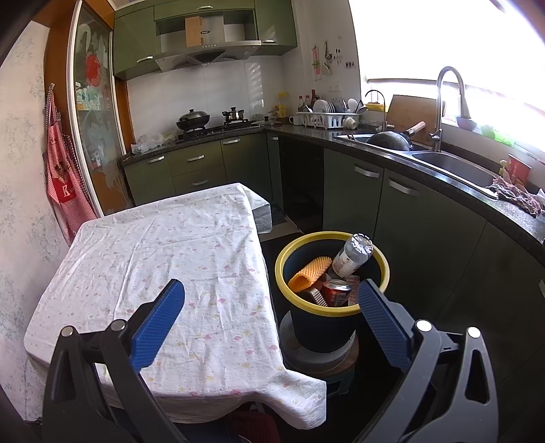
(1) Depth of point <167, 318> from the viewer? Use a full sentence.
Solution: From the lens, point <167, 318> is about 0.084 m away.
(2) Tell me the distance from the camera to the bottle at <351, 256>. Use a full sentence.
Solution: From the lens, the bottle at <351, 256> is about 0.394 m away.
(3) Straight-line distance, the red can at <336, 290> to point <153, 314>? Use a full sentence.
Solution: Point <153, 314> lies at a distance from the red can at <336, 290> of about 0.364 m.
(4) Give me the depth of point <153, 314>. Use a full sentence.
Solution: The camera sees point <153, 314> at a depth of 0.074 m.
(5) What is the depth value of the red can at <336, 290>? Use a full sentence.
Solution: Seen from the camera, the red can at <336, 290> lies at a depth of 0.378 m.
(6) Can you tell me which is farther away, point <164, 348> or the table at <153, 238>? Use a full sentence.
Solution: In terms of distance to the camera, between point <164, 348> and the table at <153, 238> the larger belongs to the table at <153, 238>.
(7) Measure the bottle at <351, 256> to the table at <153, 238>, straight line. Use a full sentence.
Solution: The straight-line distance between the bottle at <351, 256> and the table at <153, 238> is 0.455 m.
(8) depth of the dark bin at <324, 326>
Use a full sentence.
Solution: The photo places the dark bin at <324, 326> at a depth of 0.363 m.
